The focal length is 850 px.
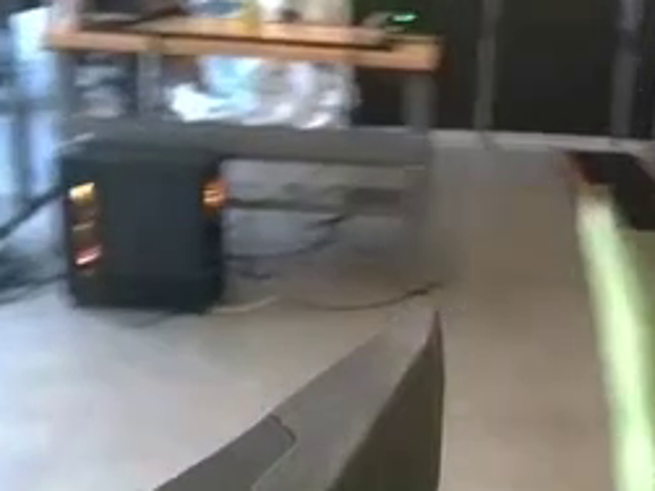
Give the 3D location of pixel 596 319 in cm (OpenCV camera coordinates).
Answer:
(92.2, 26.0, 282.1)

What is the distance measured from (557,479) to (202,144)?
1.560m

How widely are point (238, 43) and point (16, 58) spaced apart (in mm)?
1111

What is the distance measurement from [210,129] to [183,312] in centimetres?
62.3

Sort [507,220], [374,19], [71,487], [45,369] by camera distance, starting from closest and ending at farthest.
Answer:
[71,487]
[45,369]
[374,19]
[507,220]

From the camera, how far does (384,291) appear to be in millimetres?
3080

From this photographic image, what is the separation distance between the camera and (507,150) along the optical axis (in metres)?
4.761

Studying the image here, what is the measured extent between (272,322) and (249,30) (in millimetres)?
996

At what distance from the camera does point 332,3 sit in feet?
11.370

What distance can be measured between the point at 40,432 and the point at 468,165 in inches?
110.58

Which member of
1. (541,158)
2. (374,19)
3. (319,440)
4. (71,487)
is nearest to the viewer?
(319,440)

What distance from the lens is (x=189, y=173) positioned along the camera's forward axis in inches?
110.97

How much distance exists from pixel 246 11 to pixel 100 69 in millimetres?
566

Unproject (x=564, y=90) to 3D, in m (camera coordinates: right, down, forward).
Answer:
(1.314, -0.862, 4.536)

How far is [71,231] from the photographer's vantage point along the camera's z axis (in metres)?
2.955

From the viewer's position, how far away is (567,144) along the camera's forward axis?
15.423ft

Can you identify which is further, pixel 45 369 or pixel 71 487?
pixel 45 369

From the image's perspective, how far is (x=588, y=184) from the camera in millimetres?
4298

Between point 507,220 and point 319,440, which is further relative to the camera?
point 507,220

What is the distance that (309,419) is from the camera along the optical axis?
7.6cm

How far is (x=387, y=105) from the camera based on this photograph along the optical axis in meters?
3.247

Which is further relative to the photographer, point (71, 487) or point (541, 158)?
point (541, 158)

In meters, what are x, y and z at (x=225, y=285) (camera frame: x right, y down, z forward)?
(-0.328, 0.136, 3.120)
